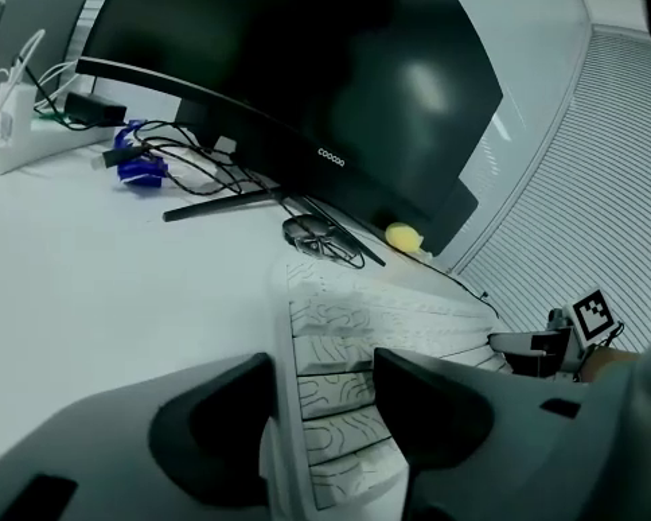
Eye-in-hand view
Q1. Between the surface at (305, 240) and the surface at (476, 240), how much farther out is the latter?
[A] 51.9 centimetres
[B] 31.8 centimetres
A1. [A] 51.9 centimetres

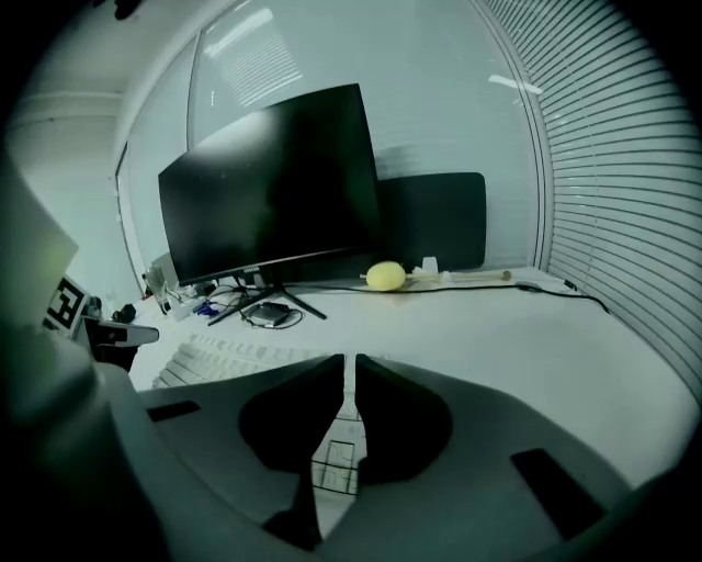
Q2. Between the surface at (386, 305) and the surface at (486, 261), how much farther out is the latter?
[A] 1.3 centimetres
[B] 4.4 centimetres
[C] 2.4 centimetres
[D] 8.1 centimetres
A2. [D] 8.1 centimetres

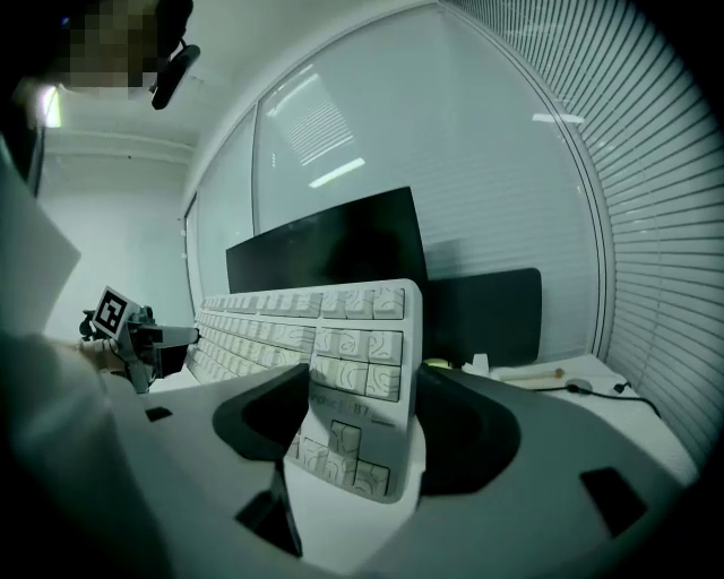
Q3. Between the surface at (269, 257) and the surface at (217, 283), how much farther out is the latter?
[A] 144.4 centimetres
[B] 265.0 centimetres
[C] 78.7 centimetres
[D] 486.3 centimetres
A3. [C] 78.7 centimetres

